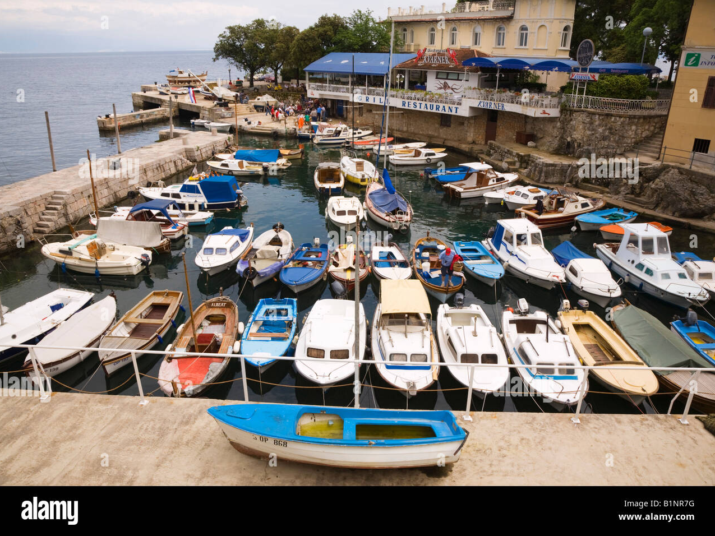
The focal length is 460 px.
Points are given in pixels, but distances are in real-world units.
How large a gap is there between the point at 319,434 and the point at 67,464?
4623 mm

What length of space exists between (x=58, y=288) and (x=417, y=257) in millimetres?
16916

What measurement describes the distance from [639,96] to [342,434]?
3778cm

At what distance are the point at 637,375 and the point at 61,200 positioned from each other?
31181 millimetres

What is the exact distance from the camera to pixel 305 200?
35.1 metres

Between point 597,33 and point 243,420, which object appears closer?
point 243,420

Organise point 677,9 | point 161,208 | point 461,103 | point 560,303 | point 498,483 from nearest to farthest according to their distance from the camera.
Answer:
point 498,483 < point 560,303 < point 161,208 < point 677,9 < point 461,103

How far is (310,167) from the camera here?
4378cm

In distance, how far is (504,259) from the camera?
22.4 metres

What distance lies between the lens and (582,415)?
32.3ft

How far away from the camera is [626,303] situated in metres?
18.0

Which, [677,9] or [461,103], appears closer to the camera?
[677,9]

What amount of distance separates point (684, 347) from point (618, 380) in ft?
9.27

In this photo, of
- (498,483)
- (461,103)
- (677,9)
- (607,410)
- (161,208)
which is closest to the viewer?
(498,483)

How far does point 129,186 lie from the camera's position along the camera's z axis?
34.1m

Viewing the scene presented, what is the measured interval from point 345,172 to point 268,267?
18.6 m

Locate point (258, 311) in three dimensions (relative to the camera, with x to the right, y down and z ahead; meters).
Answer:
(-3.70, 1.62, 17.03)

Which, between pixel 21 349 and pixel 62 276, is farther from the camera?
pixel 62 276

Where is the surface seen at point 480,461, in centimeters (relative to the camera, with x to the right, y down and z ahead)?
(231, 362, 855)

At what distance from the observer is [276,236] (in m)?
23.8

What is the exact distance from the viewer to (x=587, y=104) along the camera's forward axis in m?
36.6

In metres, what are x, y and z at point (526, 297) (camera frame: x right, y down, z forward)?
(7.85, 1.39, 21.20)

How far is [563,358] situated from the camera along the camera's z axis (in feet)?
46.4
